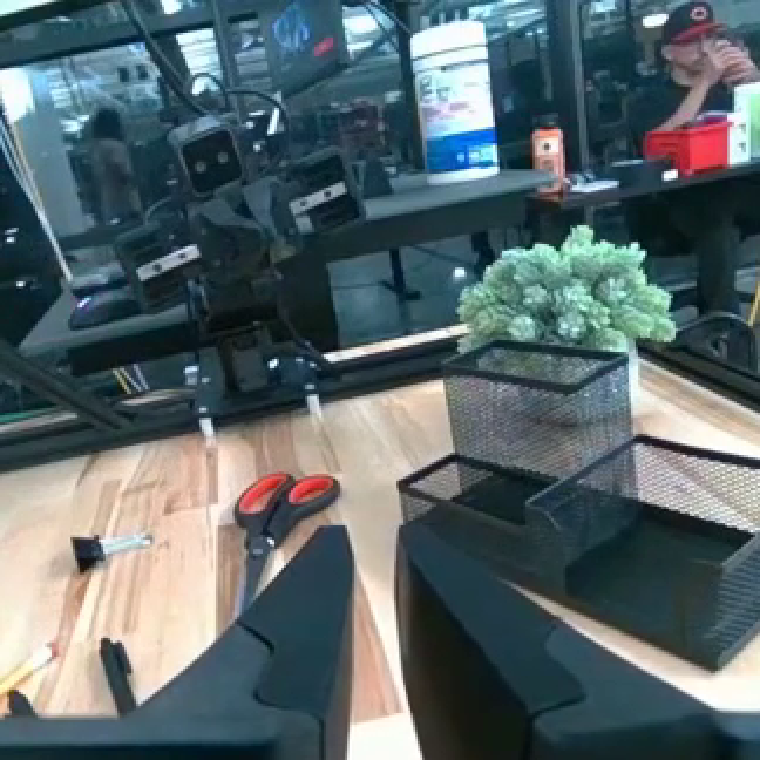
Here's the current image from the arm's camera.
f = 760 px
required lateral move for the scissors located at (282, 496)	left
